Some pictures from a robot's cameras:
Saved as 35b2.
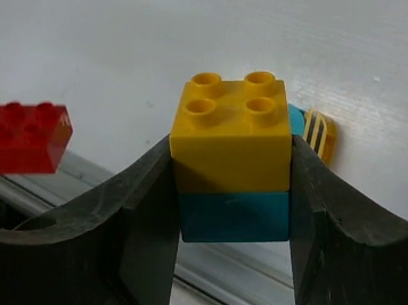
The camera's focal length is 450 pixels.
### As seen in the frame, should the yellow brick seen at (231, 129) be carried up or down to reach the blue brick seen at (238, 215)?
down

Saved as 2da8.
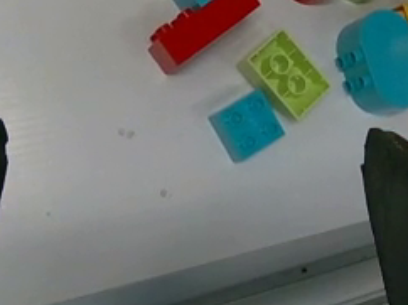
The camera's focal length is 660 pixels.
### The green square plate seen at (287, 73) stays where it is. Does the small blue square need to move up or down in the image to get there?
up

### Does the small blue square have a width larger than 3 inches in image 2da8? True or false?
false

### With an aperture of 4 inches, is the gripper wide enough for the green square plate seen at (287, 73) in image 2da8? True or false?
true

